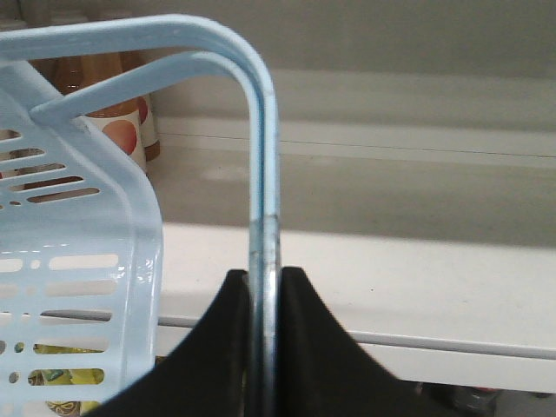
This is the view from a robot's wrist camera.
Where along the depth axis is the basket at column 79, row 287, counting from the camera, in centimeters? 26.9 cm.
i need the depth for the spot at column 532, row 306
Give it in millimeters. 366 mm.
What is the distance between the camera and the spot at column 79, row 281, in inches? 10.2 in.
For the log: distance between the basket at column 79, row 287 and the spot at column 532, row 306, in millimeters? 357 mm.
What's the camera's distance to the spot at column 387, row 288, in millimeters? 376 mm.
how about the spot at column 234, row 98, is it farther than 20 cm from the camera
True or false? True.
